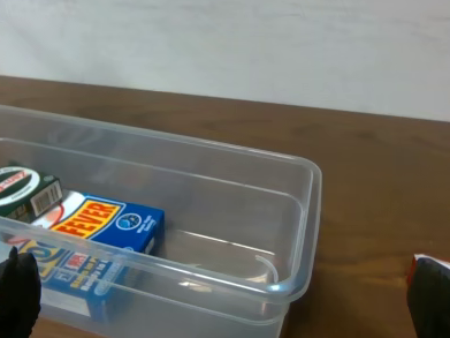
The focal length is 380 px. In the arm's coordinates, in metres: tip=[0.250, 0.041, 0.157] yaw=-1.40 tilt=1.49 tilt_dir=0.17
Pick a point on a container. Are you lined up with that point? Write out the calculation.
Container: at (201, 306)
Spot straight below the gripper: below the picture
Offset right in the picture ≈ -0.013 m
Offset up in the picture ≈ 0.069 m
Picture right, in the arm's axes = (cos(yaw), sin(yaw)) = (cos(-1.40), sin(-1.40)) = (0.170, -0.985)
Picture up, in the arm's axes = (-sin(yaw), cos(yaw)) = (0.985, 0.170)
Move = offset right · picture right + offset up · picture up = -0.013 · (0.170, -0.985) + 0.069 · (0.985, 0.170) = (0.066, 0.025) m
New position = tip + move = (0.250, 0.041) + (0.066, 0.025) = (0.316, 0.066) m
Length of the move = √(0.066² + 0.025²) = 0.071 m
Lined up (within 0.02 m)? 0.071 ≥ 0.02, so no
